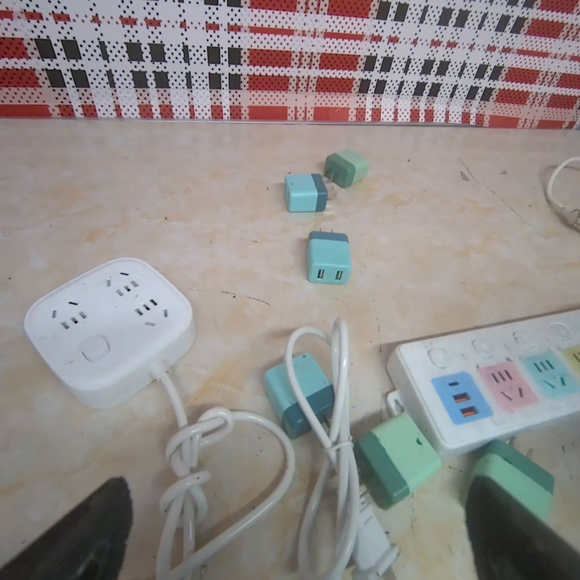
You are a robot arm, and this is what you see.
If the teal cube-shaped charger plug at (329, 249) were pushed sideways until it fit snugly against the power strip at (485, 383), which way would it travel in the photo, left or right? Right
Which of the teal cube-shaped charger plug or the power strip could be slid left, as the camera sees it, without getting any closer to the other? The teal cube-shaped charger plug
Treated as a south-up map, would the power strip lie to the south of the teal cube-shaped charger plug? No
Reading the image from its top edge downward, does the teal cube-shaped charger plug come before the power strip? Yes
